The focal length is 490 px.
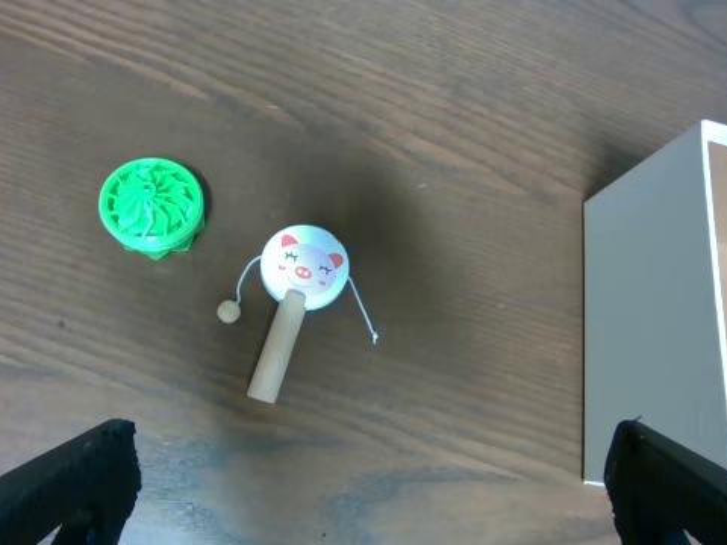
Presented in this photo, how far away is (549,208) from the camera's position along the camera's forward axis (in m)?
0.34

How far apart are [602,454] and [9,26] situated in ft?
1.42

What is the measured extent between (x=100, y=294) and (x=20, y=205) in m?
0.07

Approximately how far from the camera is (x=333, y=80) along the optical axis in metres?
0.33

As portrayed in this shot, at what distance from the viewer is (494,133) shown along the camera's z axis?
0.35 meters

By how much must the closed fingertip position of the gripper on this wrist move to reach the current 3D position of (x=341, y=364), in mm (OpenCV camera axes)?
(-12, 17, 180)

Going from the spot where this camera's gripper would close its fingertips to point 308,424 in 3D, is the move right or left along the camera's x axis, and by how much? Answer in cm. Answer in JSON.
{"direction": "left", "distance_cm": 2.9}

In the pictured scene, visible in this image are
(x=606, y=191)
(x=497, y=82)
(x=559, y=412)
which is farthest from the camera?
(x=497, y=82)

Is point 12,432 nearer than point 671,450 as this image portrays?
No

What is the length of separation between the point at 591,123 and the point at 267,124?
243 millimetres

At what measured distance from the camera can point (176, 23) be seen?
32.3cm

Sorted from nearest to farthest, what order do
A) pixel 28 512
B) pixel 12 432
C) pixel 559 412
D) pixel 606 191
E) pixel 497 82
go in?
pixel 28 512 → pixel 12 432 → pixel 559 412 → pixel 606 191 → pixel 497 82

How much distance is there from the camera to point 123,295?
0.861ft

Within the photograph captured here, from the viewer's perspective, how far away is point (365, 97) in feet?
1.10

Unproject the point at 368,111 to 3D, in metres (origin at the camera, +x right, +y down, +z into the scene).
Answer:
(0.003, -0.109, 0.333)

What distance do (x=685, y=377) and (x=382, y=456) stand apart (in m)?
0.15

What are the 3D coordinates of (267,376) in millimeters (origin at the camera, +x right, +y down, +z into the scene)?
(-49, 53, 251)

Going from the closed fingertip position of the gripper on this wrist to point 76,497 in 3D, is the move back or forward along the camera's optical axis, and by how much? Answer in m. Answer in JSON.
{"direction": "back", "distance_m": 0.017}

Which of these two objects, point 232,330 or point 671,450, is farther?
point 232,330

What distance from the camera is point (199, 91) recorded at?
12.23 inches

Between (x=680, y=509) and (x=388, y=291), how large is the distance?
0.23m

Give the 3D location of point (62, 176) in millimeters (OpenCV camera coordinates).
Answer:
(-169, -54, 275)

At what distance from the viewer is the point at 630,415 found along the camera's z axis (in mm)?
257

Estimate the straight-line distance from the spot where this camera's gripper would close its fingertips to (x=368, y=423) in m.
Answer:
0.18

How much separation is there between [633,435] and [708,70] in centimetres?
46.4

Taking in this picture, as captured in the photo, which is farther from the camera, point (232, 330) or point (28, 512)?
point (232, 330)

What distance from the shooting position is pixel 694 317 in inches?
8.98
